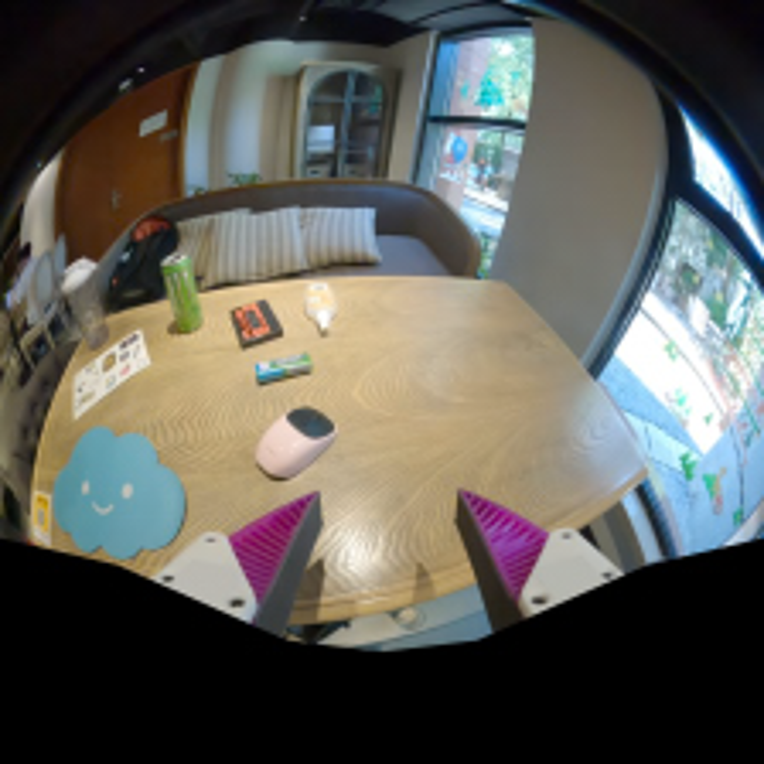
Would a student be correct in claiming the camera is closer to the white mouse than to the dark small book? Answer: Yes
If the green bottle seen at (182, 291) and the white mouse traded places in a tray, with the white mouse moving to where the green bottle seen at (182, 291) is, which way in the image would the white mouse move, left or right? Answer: Left
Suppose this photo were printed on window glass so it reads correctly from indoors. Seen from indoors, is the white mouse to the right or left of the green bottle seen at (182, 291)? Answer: Right
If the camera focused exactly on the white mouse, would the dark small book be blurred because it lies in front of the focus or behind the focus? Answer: Behind the focus
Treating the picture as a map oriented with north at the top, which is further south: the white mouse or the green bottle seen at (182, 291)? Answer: The white mouse
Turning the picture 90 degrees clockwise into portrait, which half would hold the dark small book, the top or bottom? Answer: Top
